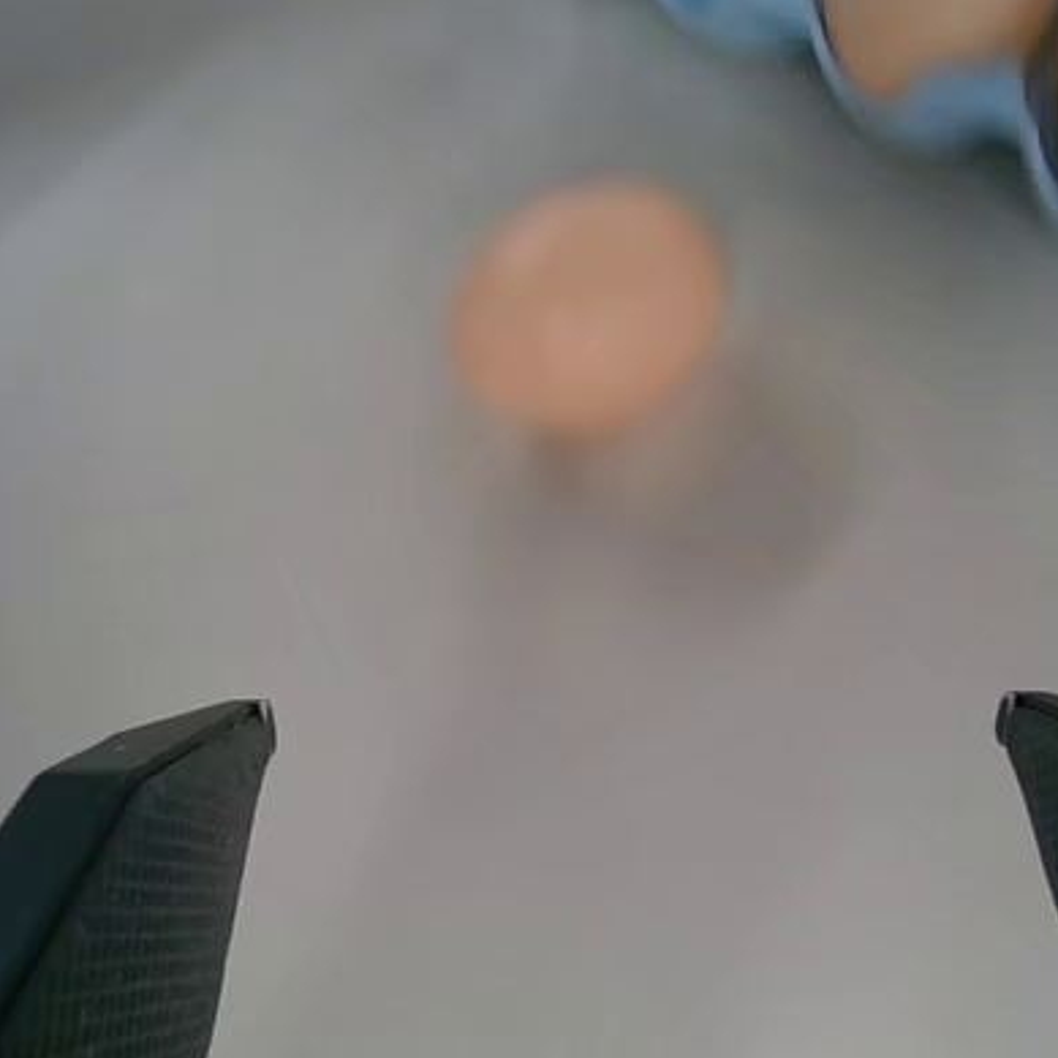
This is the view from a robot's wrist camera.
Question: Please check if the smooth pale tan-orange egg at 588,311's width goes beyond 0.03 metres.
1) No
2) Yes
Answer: 2

